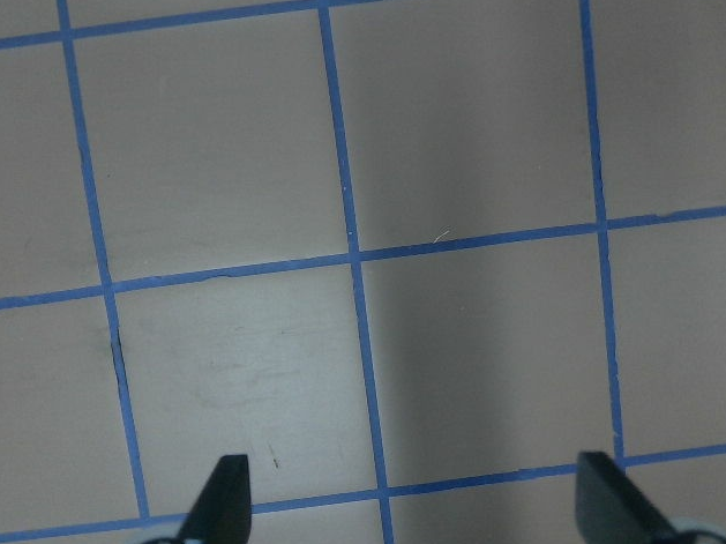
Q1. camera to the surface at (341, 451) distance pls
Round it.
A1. 54 centimeters.

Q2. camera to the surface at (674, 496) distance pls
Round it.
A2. 54 centimeters.

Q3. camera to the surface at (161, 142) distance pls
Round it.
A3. 51 centimeters.

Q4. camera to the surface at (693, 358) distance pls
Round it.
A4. 53 centimeters.

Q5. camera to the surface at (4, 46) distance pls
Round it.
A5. 50 centimeters.

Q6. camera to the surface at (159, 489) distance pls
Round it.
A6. 54 centimeters.

